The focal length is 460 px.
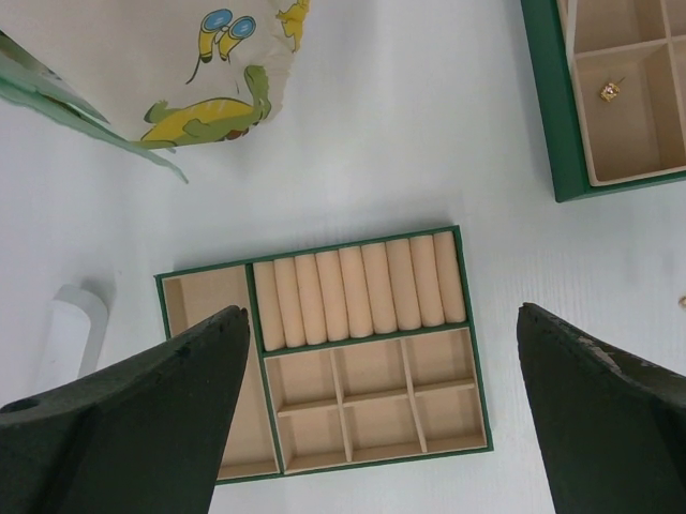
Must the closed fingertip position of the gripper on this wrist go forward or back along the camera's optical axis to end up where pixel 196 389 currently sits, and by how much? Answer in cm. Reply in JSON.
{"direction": "back", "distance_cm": 3.7}

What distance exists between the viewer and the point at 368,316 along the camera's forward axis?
31.7 cm

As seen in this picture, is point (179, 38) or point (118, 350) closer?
point (179, 38)

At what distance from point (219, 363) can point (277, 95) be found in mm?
160

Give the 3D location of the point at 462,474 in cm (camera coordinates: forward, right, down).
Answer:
(32.8, 8.7, 15.8)

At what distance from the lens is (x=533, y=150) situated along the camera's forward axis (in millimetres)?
315

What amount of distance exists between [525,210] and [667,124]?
4.15 inches

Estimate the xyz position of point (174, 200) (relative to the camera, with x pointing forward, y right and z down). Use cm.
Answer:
(35.9, -12.5, -4.2)

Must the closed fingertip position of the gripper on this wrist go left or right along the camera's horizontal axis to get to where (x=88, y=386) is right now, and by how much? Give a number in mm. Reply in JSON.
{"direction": "left", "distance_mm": 59}

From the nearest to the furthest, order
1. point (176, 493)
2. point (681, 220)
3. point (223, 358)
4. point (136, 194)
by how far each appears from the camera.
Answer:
point (176, 493) → point (223, 358) → point (681, 220) → point (136, 194)

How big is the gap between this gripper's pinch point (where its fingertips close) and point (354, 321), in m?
0.171

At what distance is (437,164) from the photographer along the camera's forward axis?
0.326 metres

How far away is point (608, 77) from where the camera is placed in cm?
30.2

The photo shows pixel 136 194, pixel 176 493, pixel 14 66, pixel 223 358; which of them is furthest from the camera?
pixel 136 194

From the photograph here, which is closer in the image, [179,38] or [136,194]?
[179,38]

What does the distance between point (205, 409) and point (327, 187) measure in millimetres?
241

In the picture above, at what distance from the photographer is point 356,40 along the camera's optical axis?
334mm

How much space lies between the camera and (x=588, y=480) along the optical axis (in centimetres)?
9.2

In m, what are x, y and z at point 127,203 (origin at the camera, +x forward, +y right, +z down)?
(0.365, -0.162, -0.040)

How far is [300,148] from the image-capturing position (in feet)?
1.123

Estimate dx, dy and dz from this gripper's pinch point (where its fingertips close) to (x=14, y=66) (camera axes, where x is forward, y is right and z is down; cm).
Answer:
(0.3, -11.3, -7.7)

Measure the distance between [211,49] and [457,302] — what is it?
21.0 cm

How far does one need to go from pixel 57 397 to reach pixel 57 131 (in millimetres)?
354

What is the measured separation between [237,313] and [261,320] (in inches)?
7.49

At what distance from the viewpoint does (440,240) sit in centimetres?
30.9

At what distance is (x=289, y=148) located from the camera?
13.53 inches

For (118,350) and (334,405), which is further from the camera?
(118,350)
